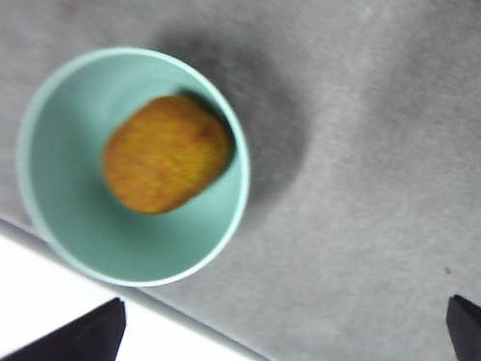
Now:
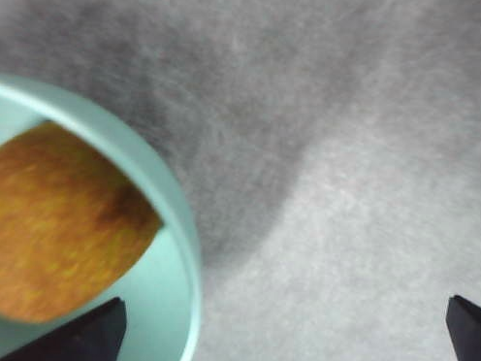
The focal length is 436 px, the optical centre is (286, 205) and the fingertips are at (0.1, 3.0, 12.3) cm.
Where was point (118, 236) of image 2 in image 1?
[205, 148]
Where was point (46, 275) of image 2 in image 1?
[163, 170]
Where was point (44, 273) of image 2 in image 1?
[162, 169]
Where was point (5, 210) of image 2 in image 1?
[147, 129]
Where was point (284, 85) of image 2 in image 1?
[303, 77]
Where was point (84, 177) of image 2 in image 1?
[190, 114]
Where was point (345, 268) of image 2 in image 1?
[348, 202]
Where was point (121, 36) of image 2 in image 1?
[211, 55]
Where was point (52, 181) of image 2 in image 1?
[174, 114]
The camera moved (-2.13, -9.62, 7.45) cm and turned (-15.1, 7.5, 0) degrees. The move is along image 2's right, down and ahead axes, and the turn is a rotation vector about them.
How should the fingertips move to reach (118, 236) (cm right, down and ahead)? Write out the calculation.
Match in image 1: (205, 148)
Lens distortion: small
With the camera's turn undone = (205, 148) rotated by (15.1, -7.5, 0) degrees = (135, 19)
Parallax in y = 19 − 236 = -217 px
Pixels from centre = 19 − 205 = -186 px
Depth = (focal length × move down − pixels from centre × move ahead) / parallax = (436 × (-9.62) − (-186) × 7.45) / (-217) = (-4194.32 − (-1385.7)) / (-217) = -2808.62 / (-217) = 12.9 cm
Right of the camera = (x − centre x) × depth / focal length = (118 − 286) × 12.9 / 436 = -5.0 cm
Down from the camera = (y − centre y) × depth / focal length = (236 − 205) × 12.9 / 436 = 0.9 cm
Offset = (right, down, depth) − fingertips = (-5.0, 0.9, 12.9) − (0.1, 3.0, 12.3) = (-5.1, -2.1, 0.6) cm
Would closing now pinch that exact spot? no
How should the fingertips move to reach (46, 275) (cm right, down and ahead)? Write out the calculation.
Match in image 1: (163, 170)
Lens distortion: small
With the camera's turn undone = (163, 170) rotated by (15.1, -7.5, 0) degrees = (89, 44)
Parallax in y = 44 − 275 = -231 px
Pixels from centre = 44 − 205 = -161 px
Depth = (focal length × move down − pixels from centre × move ahead) / parallax = (436 × (-9.62) − (-161) × 7.45) / (-231) = (-4194.32 − (-1199.45)) / (-231) = -2994.87 / (-231) = 13.0 cm
Right of the camera = (x − centre x) × depth / focal length = (46 − 286) × 13.0 / 436 = -7.2 cm
Down from the camera = (y − centre y) × depth / focal length = (275 − 205) × 13.0 / 436 = 2.1 cm
Offset = (right, down, depth) − fingertips = (-7.2, 2.1, 13.0) − (0.1, 3.0, 12.3) = (-7.3, -0.9, 0.7) cm
Would closing now pinch that exact spot? no
